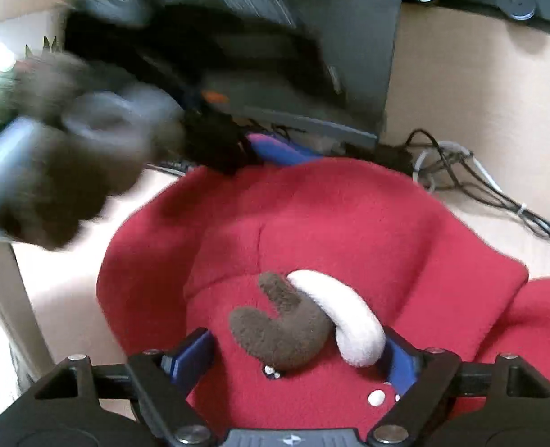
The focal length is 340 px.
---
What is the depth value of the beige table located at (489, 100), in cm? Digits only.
39.8
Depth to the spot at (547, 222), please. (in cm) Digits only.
37.2
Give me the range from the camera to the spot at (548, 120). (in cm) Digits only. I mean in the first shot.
34.2
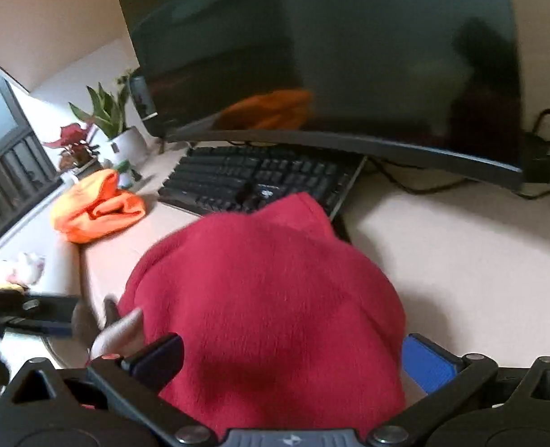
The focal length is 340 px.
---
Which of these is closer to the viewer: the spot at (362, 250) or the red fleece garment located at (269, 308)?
red fleece garment located at (269, 308)
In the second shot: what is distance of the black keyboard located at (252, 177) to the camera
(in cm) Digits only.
46.3
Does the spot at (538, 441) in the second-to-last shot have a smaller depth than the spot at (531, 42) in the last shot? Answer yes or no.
Yes
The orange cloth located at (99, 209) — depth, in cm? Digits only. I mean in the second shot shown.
62.6
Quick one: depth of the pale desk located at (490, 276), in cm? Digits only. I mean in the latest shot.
23.8
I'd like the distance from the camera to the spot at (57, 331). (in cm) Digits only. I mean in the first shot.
22.9
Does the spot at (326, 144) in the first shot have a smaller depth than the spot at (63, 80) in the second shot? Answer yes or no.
Yes
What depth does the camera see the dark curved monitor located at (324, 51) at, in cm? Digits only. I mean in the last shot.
26.9
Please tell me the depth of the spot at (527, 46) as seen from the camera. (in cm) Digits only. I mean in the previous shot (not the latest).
32.3
